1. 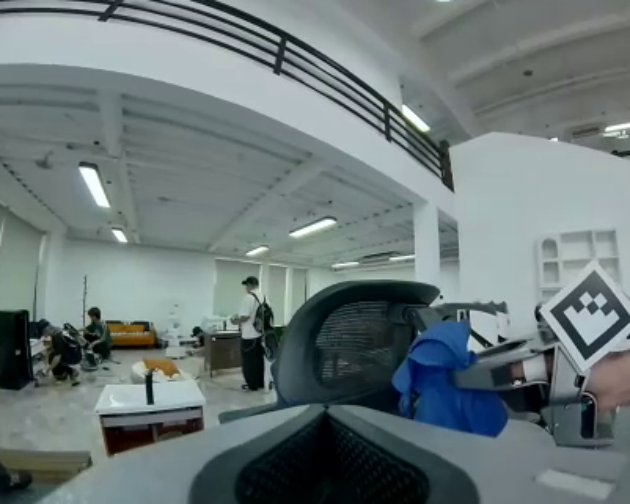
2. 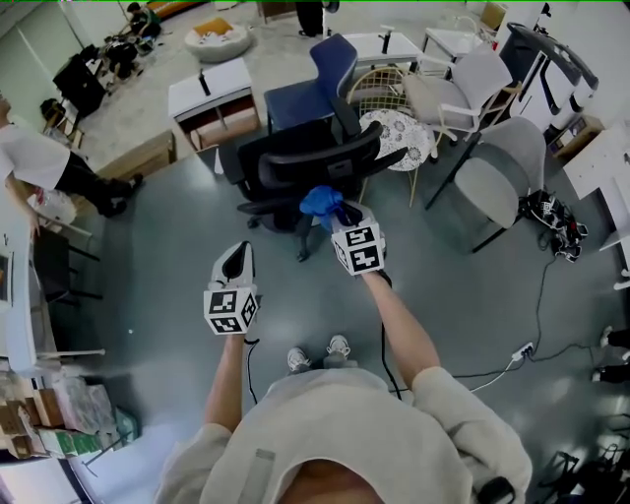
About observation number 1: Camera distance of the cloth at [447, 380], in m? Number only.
0.22
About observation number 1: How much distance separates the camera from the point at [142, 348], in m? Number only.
5.07
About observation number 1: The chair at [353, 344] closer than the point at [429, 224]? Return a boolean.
true
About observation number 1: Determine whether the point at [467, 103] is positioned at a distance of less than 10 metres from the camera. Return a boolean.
true
